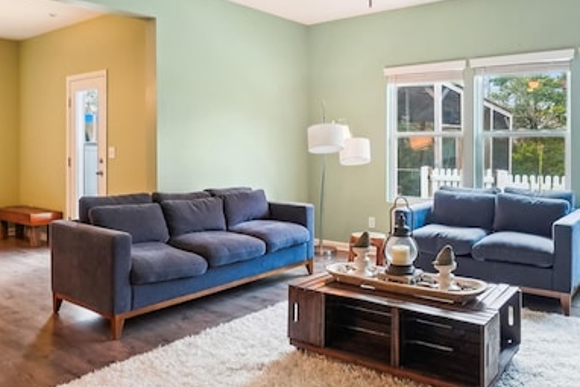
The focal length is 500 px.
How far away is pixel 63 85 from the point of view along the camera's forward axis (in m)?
6.68

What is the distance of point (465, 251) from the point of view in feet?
12.9

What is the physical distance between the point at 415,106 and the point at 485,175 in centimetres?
114

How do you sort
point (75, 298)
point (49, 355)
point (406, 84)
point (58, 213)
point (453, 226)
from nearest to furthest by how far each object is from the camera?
point (49, 355)
point (75, 298)
point (453, 226)
point (406, 84)
point (58, 213)

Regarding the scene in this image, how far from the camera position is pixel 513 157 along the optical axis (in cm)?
479

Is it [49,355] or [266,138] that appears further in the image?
[266,138]

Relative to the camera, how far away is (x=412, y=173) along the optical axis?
18.4ft

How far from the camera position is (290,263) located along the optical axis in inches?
185

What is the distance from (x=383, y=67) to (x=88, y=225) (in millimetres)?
3584

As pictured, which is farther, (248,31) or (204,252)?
(248,31)

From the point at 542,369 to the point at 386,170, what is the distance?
10.9 ft

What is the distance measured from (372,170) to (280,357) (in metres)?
3.33

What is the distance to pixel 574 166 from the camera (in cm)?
438

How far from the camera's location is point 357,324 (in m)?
3.03

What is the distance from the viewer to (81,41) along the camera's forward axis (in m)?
6.37

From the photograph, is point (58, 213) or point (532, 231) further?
point (58, 213)

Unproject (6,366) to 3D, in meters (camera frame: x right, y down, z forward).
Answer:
(-1.58, 0.97, 2.96)

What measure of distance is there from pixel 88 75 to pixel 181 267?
3.64 meters

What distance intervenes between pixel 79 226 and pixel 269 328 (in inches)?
59.8

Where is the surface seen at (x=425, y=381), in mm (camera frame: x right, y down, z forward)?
(680, 933, 2460)

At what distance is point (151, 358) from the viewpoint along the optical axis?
2948 mm

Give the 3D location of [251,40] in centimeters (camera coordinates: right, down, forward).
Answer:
(-43, -176, 565)

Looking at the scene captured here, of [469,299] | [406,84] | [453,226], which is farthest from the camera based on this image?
[406,84]
